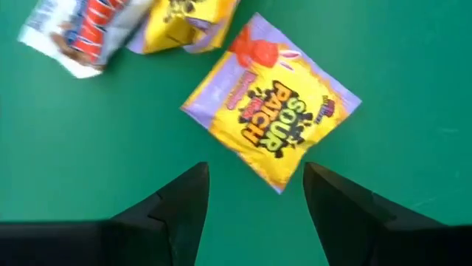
How far apart are the jaw tips and the white-and-red wrapper?
[A] 123 millimeters
[B] 236 millimeters
[C] 452 millimeters
A
how far ahead along the gripper direction is the yellow Sour Patch packet
[A] 122 millimeters
[B] 35 millimeters
[C] 65 millimeters
[D] 228 millimeters
B
Which way in the onboard image, up or down, gets the tool pointing at the yellow Sour Patch packet?
[A] down
[B] up
B
What side-to-side motion aligns the claw with the yellow Sour Patch packet?
9 millimeters right.
